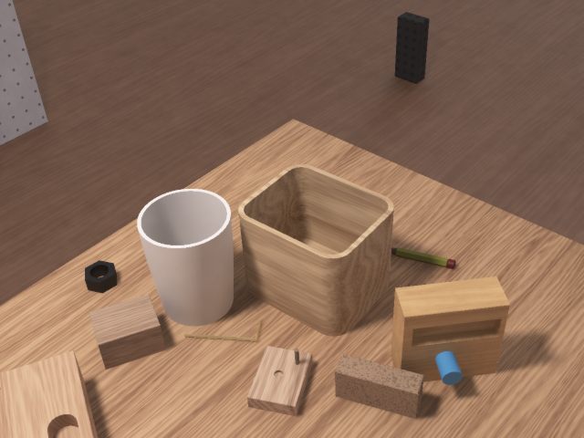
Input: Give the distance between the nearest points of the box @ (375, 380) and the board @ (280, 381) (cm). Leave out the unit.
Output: 3.0
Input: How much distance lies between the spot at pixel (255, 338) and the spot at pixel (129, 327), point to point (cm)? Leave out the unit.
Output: 12.7
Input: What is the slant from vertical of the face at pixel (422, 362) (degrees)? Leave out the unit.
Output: 0
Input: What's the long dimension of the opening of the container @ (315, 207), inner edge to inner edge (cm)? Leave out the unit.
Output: 12.2
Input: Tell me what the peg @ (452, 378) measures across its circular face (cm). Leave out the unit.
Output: 1.9
